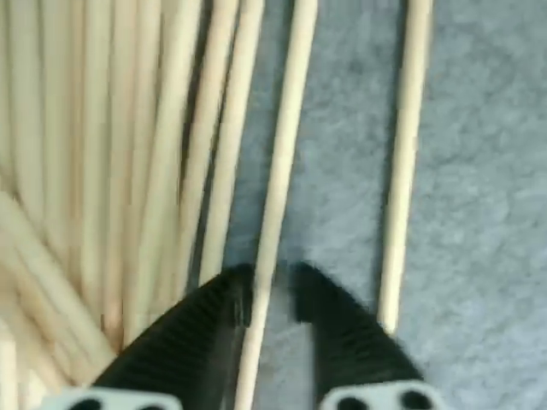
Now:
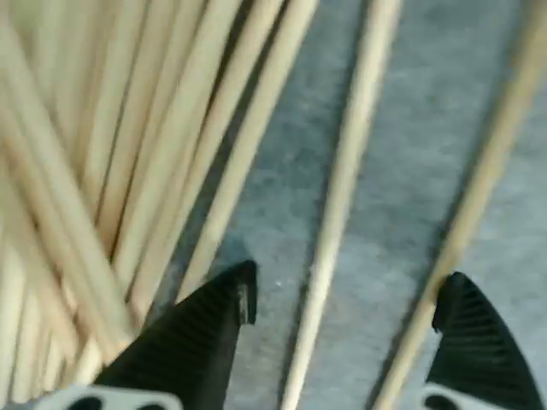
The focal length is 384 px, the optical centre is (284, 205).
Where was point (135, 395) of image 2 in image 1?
on the gripper
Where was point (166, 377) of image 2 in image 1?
on the gripper
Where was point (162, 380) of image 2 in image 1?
on the gripper
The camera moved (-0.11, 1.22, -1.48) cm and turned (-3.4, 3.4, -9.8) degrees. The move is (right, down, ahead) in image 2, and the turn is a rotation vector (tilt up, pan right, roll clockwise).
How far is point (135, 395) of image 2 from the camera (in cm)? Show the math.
Same point in image 1: it moves with the camera, so can't triangulate
Estimated depth ~ 7.4 cm
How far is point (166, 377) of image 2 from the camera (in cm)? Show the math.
Same point in image 1: it moves with the camera, so can't triangulate
Estimated depth ~ 8.3 cm
